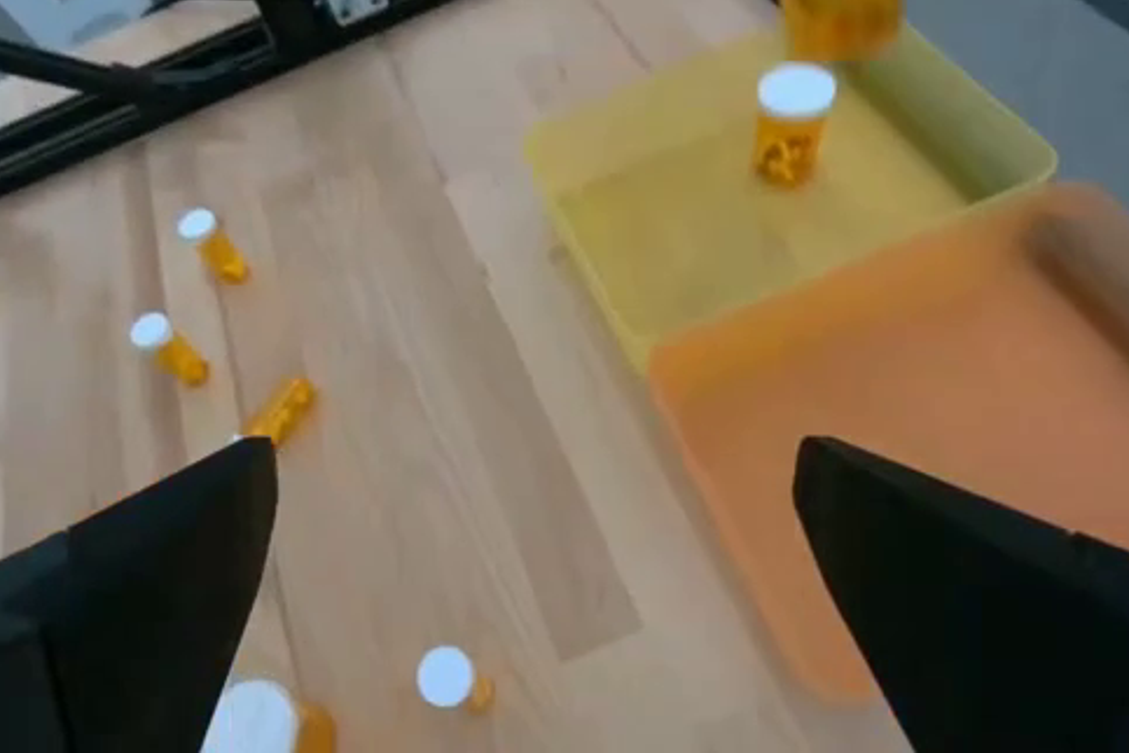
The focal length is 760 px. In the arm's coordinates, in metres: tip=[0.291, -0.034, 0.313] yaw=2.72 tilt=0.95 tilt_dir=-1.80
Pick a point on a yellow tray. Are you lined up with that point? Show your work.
Yellow tray: pixel (688, 239)
Going straight down, the gripper lands at: (645, 709)
Gap right in the picture ~ 0.062 m
Gap up in the picture ~ 0.283 m
Picture right, in the arm's axes = (cos(yaw), sin(yaw)) = (cos(2.72), sin(2.72)) = (-0.912, 0.409)
Picture up, in the arm's axes = (-sin(yaw), cos(yaw)) = (-0.409, -0.912)
Move = gap right * picture right + gap up * picture up = 0.062 * (-0.912, 0.409) + 0.283 * (-0.409, -0.912) = (-0.172, -0.233) m
Target = tip + move = (0.291, -0.034) + (-0.172, -0.233) = (0.119, -0.267) m
Length of the move = sqrt((-0.172)**2 + (-0.233)**2) = 0.290 m
Lined up (within 0.02 m)? 0.290 >= 0.02, so no
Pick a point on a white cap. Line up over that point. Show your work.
White cap: pixel (798, 85)
Going straight down, the gripper lands at: (645, 709)
Gap right in the picture ~ 0.137 m
Gap up in the picture ~ 0.338 m
Picture right, in the arm's axes = (cos(yaw), sin(yaw)) = (cos(2.72), sin(2.72)) = (-0.912, 0.409)
Picture up, in the arm's axes = (-sin(yaw), cos(yaw)) = (-0.409, -0.912)
Move = gap right * picture right + gap up * picture up = 0.137 * (-0.912, 0.409) + 0.338 * (-0.409, -0.912) = (-0.263, -0.252) m
Target = tip + move = (0.291, -0.034) + (-0.263, -0.252) = (0.028, -0.286) m
Length of the move = sqrt((-0.263)**2 + (-0.252)**2) = 0.364 m
Lined up already (within 0.02 m)? 0.364 >= 0.02, so no
